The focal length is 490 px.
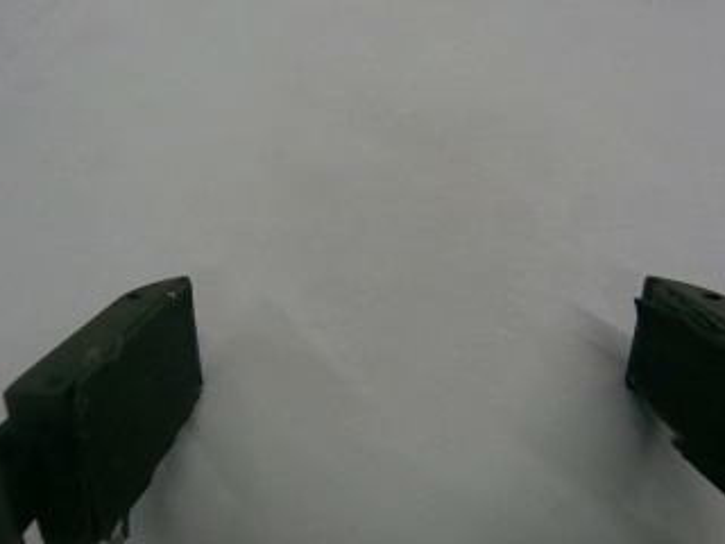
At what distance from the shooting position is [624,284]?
108mm

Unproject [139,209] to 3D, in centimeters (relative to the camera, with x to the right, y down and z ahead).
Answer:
(-5.4, -1.5, 11.9)

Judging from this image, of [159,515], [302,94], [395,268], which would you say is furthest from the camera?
[302,94]

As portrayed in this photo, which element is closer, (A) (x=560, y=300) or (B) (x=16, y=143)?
(A) (x=560, y=300)

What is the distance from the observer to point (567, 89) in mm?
134

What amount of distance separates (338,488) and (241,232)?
6.0 centimetres

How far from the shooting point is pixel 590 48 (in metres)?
0.141

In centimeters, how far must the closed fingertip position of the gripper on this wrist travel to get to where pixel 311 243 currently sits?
2.7

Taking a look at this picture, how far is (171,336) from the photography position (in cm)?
7.9

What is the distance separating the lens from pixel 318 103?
13.3 centimetres

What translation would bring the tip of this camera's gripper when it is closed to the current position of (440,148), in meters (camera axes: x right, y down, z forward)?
(0.009, -0.040, 0.013)

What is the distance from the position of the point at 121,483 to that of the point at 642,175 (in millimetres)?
127

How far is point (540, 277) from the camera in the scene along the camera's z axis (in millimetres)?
109

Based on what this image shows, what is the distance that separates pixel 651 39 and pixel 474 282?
99mm

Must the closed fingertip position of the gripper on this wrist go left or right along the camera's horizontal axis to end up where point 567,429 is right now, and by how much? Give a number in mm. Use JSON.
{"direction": "right", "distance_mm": 29}

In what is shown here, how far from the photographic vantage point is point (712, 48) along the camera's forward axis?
0.140 m

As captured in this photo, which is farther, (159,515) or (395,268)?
(395,268)

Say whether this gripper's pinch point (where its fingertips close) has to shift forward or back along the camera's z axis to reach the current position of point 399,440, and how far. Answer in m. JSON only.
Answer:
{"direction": "back", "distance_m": 0.018}

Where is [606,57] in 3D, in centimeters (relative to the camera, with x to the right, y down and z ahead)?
(7.0, -6.1, 13.9)

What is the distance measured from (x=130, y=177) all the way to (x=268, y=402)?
0.068 metres

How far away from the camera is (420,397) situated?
0.098m

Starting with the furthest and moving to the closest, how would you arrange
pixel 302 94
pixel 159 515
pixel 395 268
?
pixel 302 94 > pixel 395 268 > pixel 159 515

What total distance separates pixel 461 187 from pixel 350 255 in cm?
3.3

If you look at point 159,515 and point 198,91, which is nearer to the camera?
point 159,515

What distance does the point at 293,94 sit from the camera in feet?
0.442

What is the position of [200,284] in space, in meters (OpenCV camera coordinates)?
(-0.036, 0.003, 0.110)

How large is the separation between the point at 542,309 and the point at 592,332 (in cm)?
1.1
